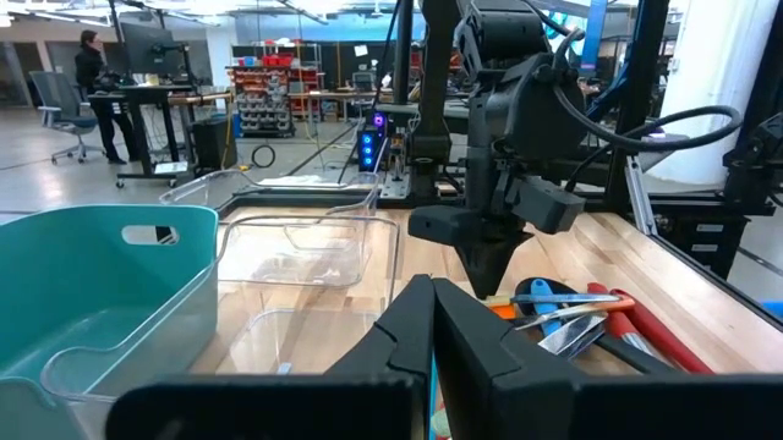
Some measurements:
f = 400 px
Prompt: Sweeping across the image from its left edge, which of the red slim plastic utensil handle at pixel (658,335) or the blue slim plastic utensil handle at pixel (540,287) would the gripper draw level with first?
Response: The blue slim plastic utensil handle

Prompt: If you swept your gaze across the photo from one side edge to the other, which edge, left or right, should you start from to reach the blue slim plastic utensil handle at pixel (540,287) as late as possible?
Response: Left

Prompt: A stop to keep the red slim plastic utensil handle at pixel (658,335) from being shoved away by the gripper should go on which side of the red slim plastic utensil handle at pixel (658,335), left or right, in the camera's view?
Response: Right

